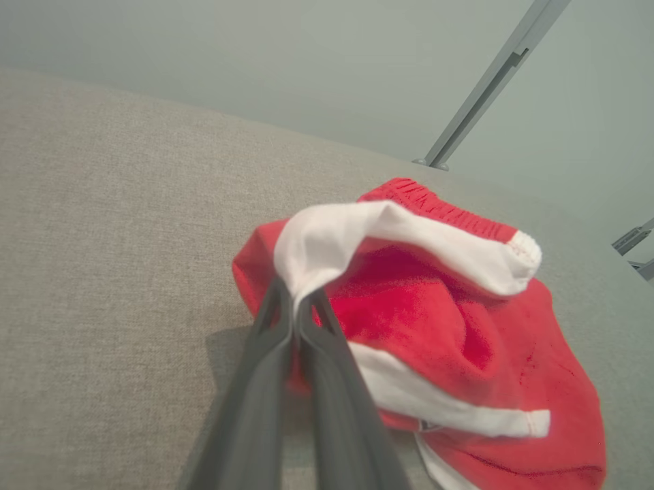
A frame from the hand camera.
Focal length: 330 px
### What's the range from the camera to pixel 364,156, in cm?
around 36.2 cm

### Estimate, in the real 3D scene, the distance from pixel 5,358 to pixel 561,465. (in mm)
around 239 mm

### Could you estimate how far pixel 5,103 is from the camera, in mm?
around 201 mm

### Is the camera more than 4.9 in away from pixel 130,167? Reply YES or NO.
YES

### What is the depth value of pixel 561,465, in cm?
around 15.3 cm

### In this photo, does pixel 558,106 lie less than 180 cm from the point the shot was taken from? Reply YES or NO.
YES

